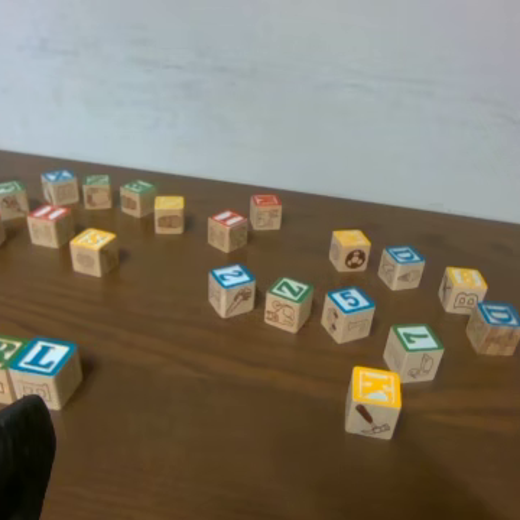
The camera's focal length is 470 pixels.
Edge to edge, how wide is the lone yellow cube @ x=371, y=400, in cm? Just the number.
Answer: 3
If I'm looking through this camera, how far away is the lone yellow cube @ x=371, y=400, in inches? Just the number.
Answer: 11
